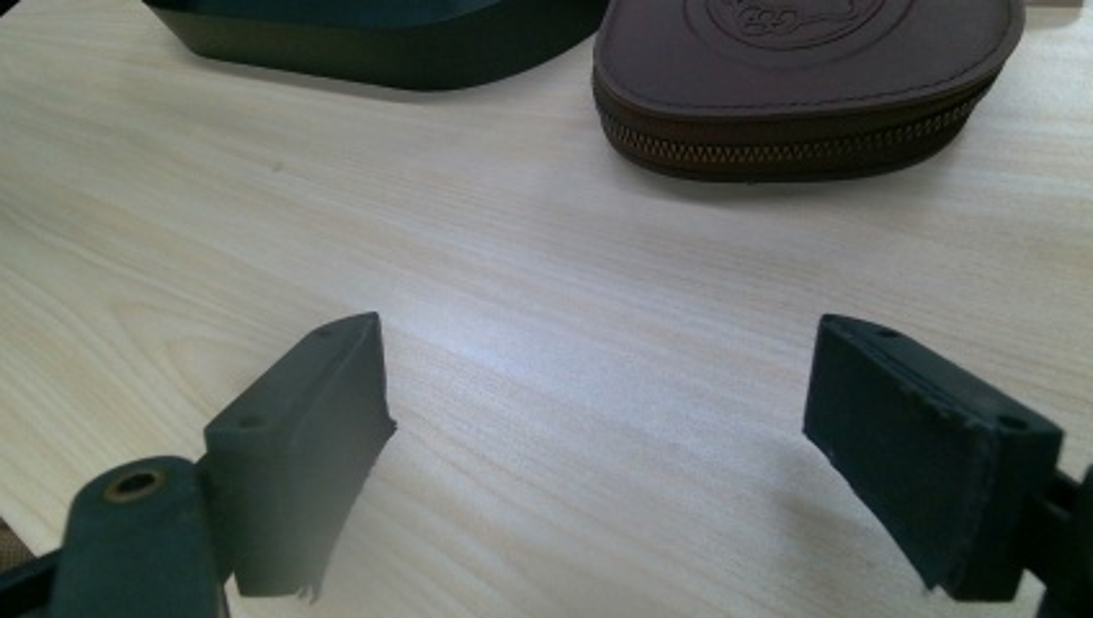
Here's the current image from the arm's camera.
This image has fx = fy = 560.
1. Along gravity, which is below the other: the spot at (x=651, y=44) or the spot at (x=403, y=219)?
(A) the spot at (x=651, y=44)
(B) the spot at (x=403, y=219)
(B) the spot at (x=403, y=219)
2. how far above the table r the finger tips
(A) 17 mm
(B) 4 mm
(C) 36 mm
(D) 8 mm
(C) 36 mm
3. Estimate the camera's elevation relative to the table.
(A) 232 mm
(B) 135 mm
(B) 135 mm
